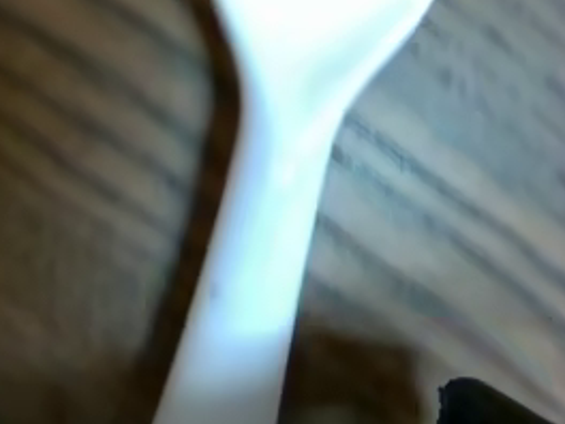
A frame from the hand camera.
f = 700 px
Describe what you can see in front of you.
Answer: A glossy white utensil that looks like a spoon lies across a brownish-grey surface with dark wood-like grain. The view is close up and blurry, with dark shadows beside the utensil. A small black shape pokes in at the bottom right corner.
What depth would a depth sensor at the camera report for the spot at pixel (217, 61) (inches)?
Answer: 3.8
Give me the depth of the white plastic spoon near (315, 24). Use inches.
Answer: 3.7
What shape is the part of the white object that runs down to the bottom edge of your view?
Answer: Long and narrow, like a handle
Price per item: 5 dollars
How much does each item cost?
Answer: 5 dollars
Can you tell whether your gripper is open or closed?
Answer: No, too little of the gripper is in view to tell whether it's open or closed.
